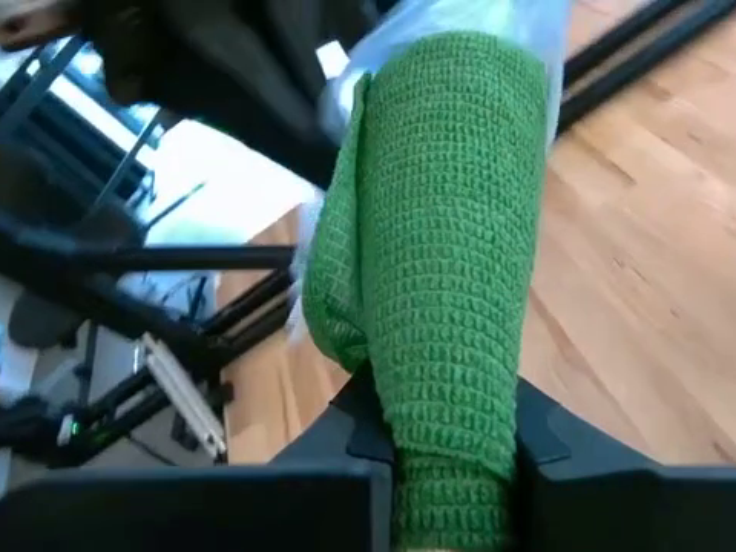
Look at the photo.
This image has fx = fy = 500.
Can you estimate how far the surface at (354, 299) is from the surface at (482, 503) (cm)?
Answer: 4.2 cm.
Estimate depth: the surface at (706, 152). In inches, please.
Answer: 16.5 in.
